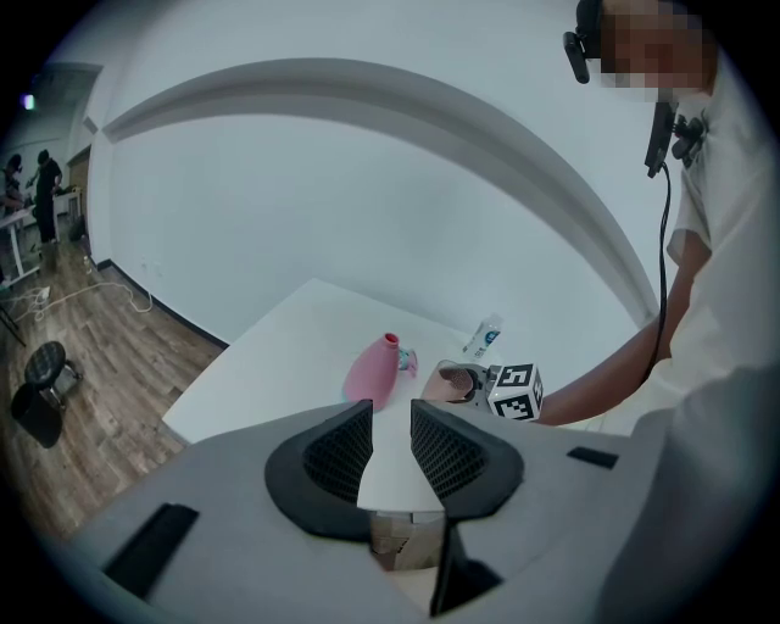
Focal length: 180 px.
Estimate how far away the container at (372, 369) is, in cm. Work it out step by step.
True size ≈ 6.8 cm
Opposite edges: (356, 360), (396, 378)
Apparent size = √((396 - 356)² + (378 - 360)²) = 44 px
Depth = focal length × true size / apparent size = 180 × 6.8 / 44 = 27.8 cm
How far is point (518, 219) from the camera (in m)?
0.570
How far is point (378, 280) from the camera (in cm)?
71.1
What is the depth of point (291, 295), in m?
0.516
